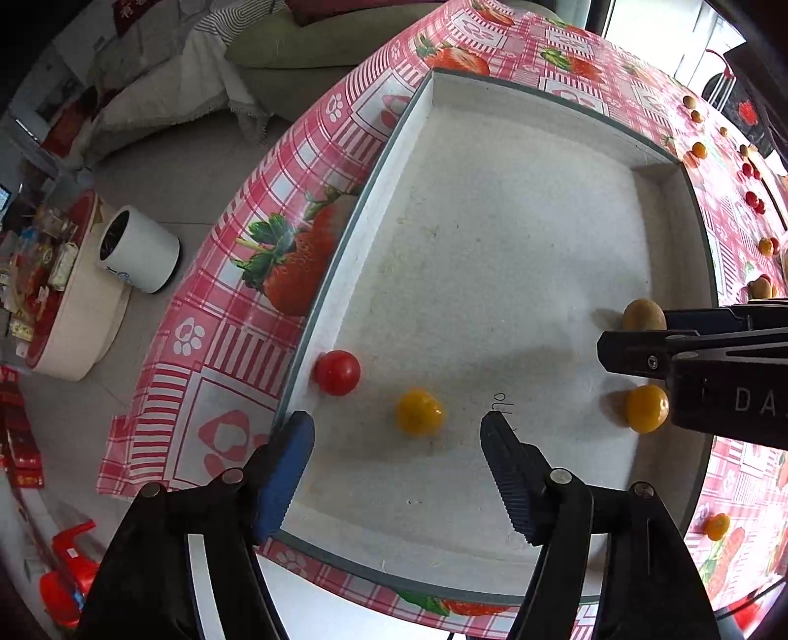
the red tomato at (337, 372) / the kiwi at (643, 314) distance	151 millimetres
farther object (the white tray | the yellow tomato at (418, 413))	the white tray
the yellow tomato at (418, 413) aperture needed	21 millimetres
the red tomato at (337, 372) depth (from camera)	127 millimetres
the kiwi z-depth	115 millimetres
